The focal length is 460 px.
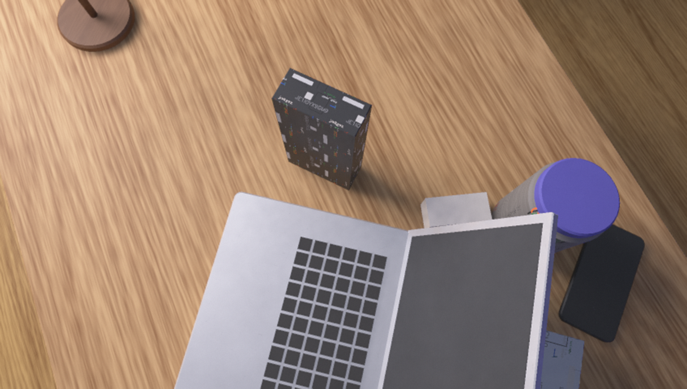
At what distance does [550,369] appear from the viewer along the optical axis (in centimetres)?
51.4

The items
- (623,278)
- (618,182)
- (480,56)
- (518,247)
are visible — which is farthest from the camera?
(480,56)

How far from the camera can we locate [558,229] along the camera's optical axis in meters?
0.46

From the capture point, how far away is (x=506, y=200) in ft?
1.81

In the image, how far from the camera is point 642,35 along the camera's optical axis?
1.45 m

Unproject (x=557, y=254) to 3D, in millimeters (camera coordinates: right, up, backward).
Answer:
(275, -77, -590)

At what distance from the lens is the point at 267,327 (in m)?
0.55

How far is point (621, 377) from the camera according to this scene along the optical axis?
1.806 feet

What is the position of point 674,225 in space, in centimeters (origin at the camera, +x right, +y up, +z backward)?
(91.8, -8.6, -127.7)

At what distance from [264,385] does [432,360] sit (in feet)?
0.65

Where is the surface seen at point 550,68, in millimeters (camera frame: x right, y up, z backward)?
(300, 182, -666)

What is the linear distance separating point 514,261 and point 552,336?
0.17m

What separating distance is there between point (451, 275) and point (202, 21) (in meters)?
0.51

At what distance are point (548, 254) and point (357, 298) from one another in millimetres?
240

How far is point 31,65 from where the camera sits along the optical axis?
649 mm

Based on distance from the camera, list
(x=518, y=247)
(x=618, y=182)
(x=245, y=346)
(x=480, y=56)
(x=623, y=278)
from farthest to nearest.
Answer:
1. (x=480, y=56)
2. (x=618, y=182)
3. (x=623, y=278)
4. (x=245, y=346)
5. (x=518, y=247)

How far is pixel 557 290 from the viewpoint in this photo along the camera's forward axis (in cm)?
57.7

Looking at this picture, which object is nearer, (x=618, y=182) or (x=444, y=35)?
(x=618, y=182)

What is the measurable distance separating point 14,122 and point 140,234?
0.797ft

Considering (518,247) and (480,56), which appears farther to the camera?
(480,56)

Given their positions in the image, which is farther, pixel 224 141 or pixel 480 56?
pixel 480 56

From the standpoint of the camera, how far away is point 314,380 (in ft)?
1.74

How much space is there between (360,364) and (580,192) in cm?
30.4
